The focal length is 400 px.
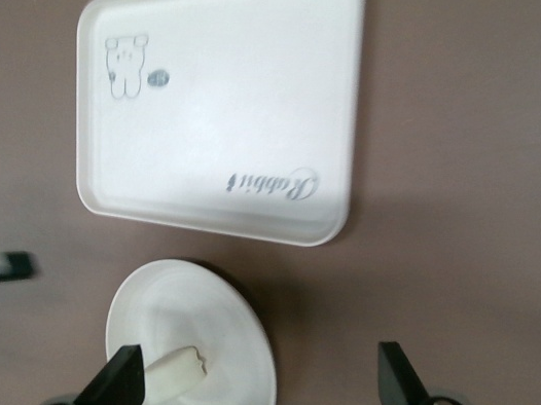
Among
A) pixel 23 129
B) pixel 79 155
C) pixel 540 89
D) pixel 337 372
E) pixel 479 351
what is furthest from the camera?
pixel 23 129

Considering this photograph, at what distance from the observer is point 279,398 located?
0.349 metres

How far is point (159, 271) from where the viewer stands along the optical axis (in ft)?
1.258

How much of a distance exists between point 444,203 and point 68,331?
0.439 m

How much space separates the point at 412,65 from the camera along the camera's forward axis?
0.279m

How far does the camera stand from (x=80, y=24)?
1.369 ft

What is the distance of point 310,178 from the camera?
315 mm

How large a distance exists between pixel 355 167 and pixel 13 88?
17.22 inches

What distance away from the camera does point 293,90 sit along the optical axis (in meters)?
0.316

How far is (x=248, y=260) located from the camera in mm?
353

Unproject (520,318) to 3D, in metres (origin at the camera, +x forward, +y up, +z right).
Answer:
(0.257, -0.078, 0.168)

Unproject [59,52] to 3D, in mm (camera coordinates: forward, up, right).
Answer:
(451, 167, -235)

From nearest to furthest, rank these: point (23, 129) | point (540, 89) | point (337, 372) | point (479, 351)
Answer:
point (540, 89)
point (479, 351)
point (337, 372)
point (23, 129)

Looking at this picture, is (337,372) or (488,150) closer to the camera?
(488,150)

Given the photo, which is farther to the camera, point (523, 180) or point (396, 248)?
point (396, 248)

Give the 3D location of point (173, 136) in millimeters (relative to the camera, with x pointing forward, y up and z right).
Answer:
(375, 62, -90)

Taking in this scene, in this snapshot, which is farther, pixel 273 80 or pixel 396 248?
pixel 273 80

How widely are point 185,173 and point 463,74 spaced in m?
0.243

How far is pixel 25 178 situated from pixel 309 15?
0.396 meters

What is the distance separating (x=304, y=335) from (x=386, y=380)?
0.207m

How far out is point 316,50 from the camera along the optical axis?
1.000 feet

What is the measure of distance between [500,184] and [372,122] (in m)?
0.098

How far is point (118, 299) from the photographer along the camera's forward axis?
0.406m
